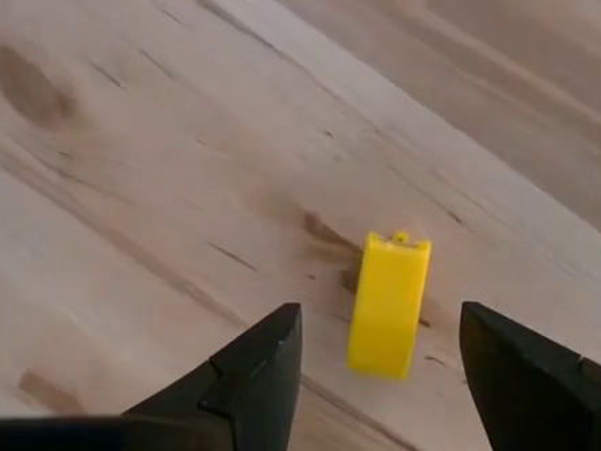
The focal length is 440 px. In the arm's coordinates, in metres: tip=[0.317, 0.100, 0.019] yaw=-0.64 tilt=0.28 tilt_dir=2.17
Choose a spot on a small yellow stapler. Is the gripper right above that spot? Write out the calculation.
Small yellow stapler: at (387, 304)
Going straight down, the gripper lands at: (392, 304)
Gap right in the image ≈ -0.001 m
Gap up in the image ≈ -0.001 m
Image right, in the arm's axes = (cos(yaw), sin(yaw)) = (cos(-0.64), sin(-0.64)) = (0.802, -0.597)
Image up, in the arm's axes = (-sin(yaw), cos(yaw)) = (0.597, 0.802)
Move = gap right × image right + gap up × image up = -0.001 × (0.802, -0.597) + (-0.001) × (0.597, 0.802) = (-0.001, 0.000) m
Target = tip + move = (0.317, 0.100) + (-0.001, 0.000) = (0.316, 0.100) m
Length of the move = √((-0.001)² + 0.000²) = 0.001 m
Lined up (within 0.02 m)? 0.001 < 0.02, so yes
